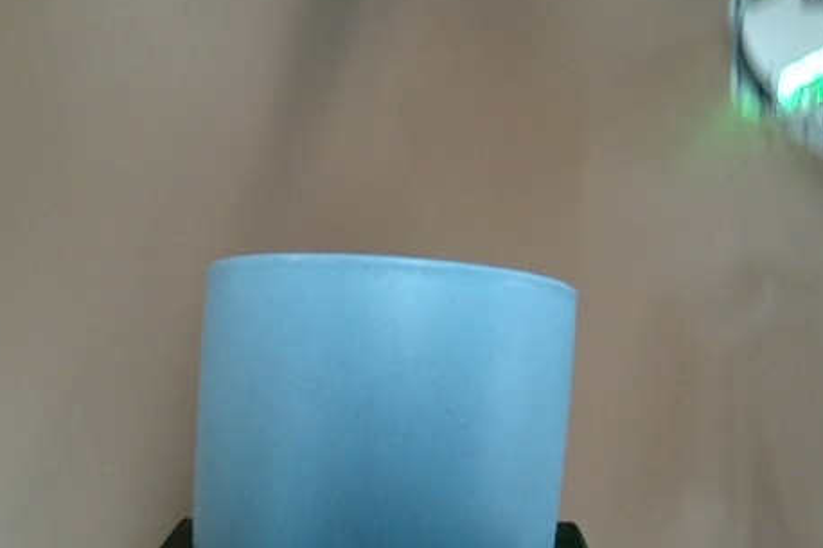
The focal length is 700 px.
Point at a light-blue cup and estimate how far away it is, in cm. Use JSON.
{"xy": [383, 423], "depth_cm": 10.7}
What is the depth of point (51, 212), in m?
0.47
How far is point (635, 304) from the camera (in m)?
0.67
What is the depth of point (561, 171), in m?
0.68
